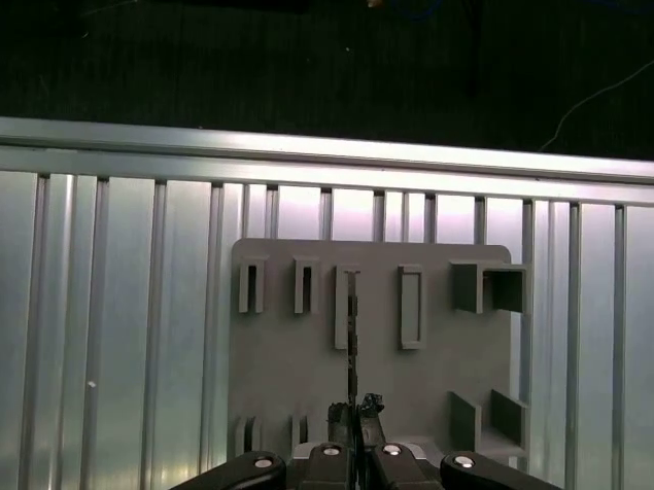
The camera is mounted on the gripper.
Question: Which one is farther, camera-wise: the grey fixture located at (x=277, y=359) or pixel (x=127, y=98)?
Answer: pixel (x=127, y=98)

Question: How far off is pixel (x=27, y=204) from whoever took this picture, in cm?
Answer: 27.8 cm

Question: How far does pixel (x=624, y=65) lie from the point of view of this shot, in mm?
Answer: 1273 mm

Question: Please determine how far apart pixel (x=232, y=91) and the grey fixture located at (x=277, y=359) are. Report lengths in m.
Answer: 0.992 m

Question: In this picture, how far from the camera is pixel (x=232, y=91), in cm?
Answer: 111.4 cm

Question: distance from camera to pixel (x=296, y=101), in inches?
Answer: 44.5 in

